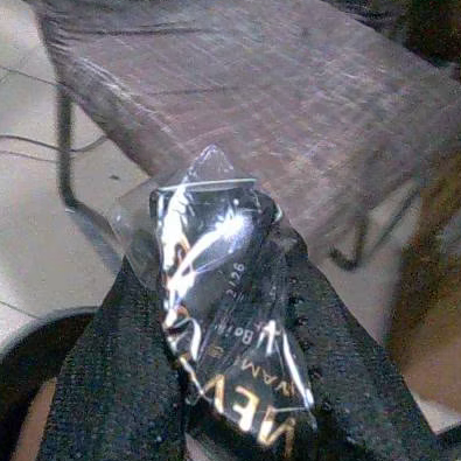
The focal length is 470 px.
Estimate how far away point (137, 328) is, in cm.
6.4
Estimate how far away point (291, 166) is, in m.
0.464
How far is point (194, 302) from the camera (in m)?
0.066
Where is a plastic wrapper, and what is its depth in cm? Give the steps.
Pixel: (191, 228)
Opposite edges: (165, 339), (285, 287)
Apparent size = √((285 − 165)² + (339 − 287)²) = 131 px
Physical size ≈ 1.9 cm
Distance = focal length × physical size ÷ apparent size = 470 × 1.9 ÷ 131 = 6.8 cm
